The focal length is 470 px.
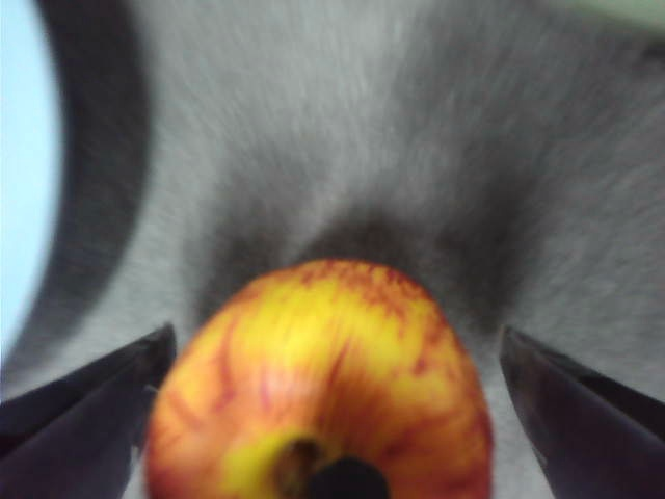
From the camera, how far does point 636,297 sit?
0.461 feet

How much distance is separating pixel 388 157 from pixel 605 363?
90 millimetres

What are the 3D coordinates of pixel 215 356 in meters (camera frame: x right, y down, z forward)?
(-0.022, 0.019, 0.084)

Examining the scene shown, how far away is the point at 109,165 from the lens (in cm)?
14.0

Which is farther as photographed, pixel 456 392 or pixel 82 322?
pixel 82 322

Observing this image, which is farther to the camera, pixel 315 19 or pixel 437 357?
pixel 315 19

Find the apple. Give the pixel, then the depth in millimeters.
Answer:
[323,386], 76 millimeters

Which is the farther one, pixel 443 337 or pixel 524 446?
pixel 524 446

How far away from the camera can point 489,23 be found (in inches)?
5.34

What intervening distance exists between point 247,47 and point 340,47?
0.027 metres

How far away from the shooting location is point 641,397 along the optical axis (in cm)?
9.4

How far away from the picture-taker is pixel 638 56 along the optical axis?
0.136 m

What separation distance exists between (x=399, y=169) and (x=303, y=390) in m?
0.081

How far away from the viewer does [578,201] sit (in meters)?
0.139

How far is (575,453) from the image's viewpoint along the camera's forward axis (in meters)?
0.100

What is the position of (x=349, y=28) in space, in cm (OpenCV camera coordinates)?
(0.3, -6.4, 13.6)

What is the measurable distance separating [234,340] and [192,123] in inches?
3.17

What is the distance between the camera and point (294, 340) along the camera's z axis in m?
0.080
